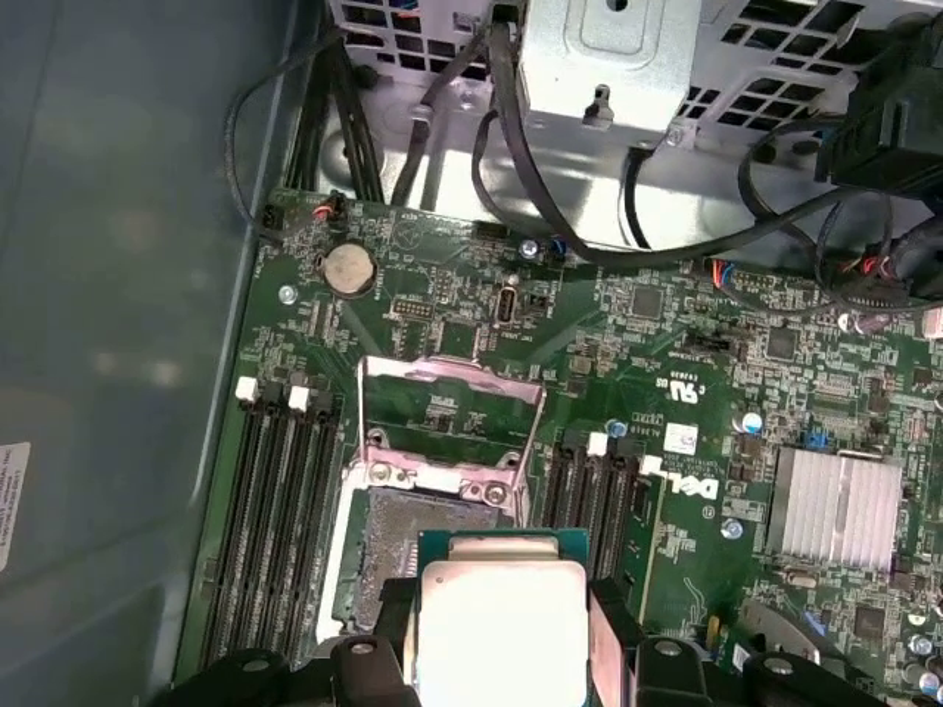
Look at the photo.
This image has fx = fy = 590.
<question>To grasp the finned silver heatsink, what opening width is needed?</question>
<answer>4.7 cm.</answer>
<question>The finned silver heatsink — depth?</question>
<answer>22.7 cm.</answer>
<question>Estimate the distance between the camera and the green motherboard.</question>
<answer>24.0 cm.</answer>
